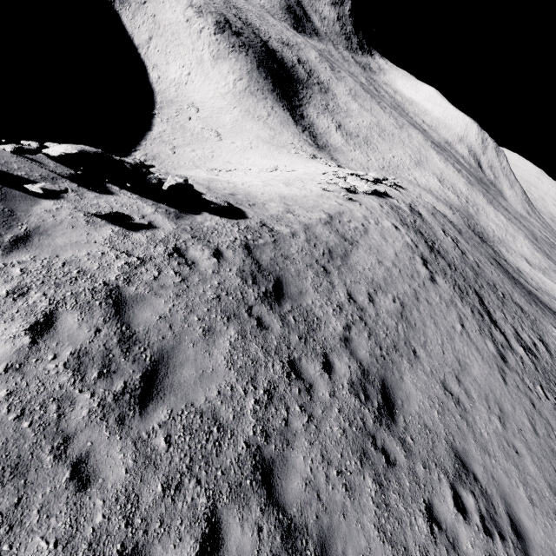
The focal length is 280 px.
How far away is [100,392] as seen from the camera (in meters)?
4.30

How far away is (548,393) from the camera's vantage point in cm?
1278

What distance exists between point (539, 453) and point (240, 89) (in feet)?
240

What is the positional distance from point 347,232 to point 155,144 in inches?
1751

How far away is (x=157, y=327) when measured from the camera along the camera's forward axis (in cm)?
543

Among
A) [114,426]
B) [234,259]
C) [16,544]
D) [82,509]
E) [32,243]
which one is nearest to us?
[16,544]

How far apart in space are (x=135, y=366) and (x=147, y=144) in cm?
4978

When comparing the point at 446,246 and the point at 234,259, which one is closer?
the point at 234,259

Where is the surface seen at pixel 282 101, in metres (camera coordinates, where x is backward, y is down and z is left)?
(-68.88, -43.80, -1.18)

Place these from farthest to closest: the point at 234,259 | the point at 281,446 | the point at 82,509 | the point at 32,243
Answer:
the point at 234,259, the point at 32,243, the point at 281,446, the point at 82,509

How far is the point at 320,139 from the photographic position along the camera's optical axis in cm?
6975

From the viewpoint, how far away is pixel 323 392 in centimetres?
644

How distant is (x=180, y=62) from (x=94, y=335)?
74299mm

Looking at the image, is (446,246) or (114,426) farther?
(446,246)

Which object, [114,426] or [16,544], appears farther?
[114,426]

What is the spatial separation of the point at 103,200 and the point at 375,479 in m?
9.65

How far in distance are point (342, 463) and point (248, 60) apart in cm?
8232

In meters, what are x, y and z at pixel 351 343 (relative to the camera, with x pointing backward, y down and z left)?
(-8.04, 1.90, -2.12)

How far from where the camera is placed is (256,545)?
407 cm

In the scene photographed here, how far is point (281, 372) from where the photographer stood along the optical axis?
6.20 m

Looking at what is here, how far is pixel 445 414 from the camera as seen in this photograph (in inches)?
320

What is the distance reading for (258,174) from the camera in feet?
121

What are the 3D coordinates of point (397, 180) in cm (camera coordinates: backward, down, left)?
(-2986, -1050, -1283)
